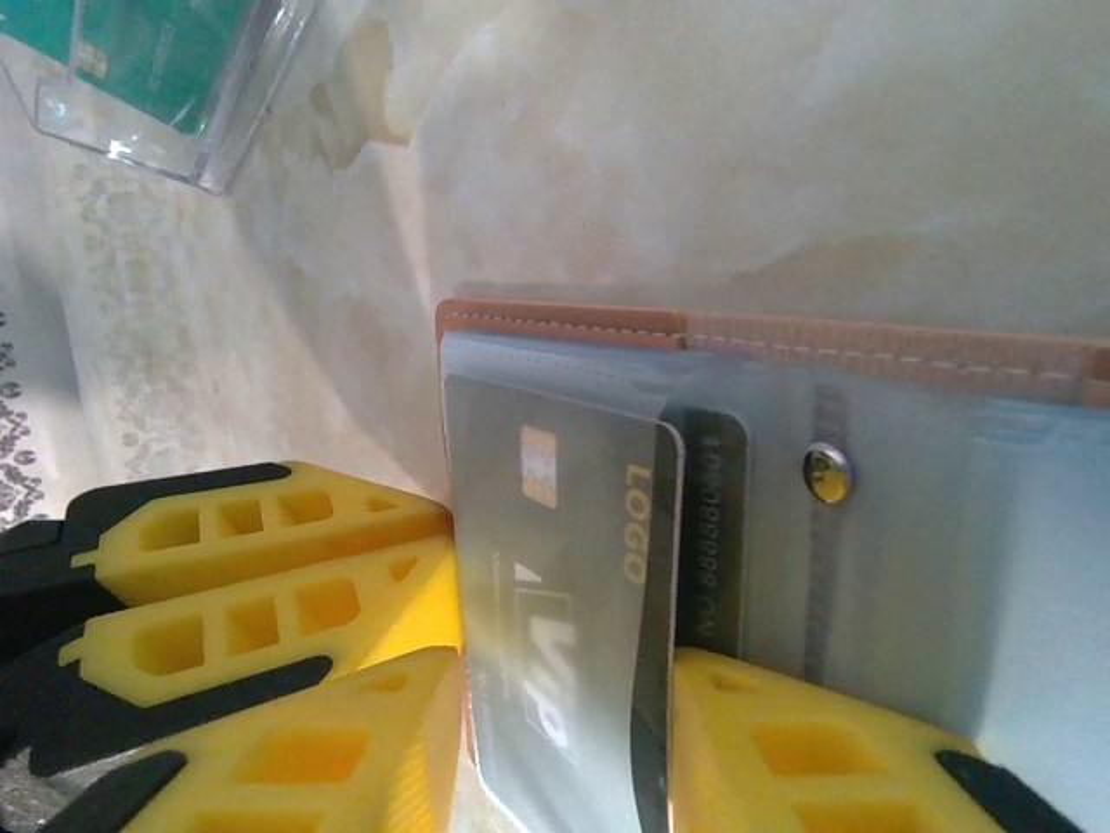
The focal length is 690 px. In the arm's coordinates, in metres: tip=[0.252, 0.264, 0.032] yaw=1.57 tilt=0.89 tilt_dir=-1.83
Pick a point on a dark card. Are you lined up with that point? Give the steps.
Dark card: at (555, 575)
Going straight down, the gripper lands at: (591, 665)
Offset right in the picture ≈ -0.008 m
Offset up in the picture ≈ 0.011 m
Picture right, in the arm's axes = (cos(yaw), sin(yaw)) = (cos(1.57), sin(1.57)) = (0.001, 1.000)
Picture up, in the arm's axes = (-sin(yaw), cos(yaw)) = (-1.000, 0.001)
Move = offset right · picture right + offset up · picture up = -0.008 · (0.001, 1.000) + 0.011 · (-1.000, 0.001) = (-0.011, -0.008) m
Target = tip + move = (0.252, 0.264) + (-0.011, -0.008) = (0.241, 0.256) m
Distance to move = √((-0.011)² + (-0.008)²) = 0.014 m
Lined up (within 0.02 m)? 0.014 < 0.02, so yes
